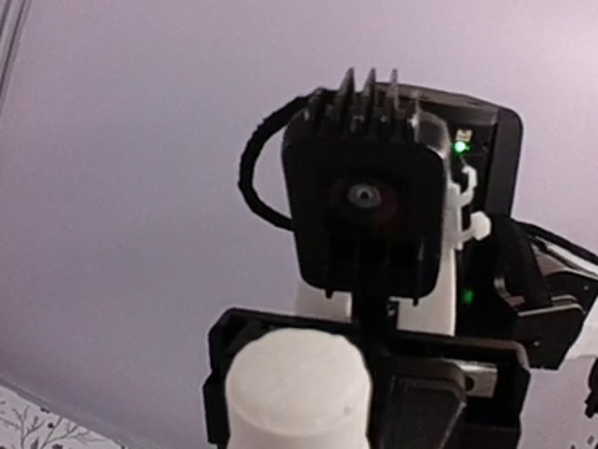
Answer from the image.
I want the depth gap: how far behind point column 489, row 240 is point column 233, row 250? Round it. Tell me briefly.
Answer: Point column 233, row 250 is 0.41 metres farther back.
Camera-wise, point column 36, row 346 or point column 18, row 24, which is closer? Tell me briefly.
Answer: Point column 18, row 24 is nearer.
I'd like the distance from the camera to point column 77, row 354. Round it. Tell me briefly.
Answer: 0.70 metres from the camera.
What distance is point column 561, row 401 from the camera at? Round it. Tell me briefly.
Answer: 0.67 metres.
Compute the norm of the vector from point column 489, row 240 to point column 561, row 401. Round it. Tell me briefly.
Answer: My estimate is 0.56 metres.
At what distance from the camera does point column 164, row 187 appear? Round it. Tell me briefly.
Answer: Roughly 0.64 metres.
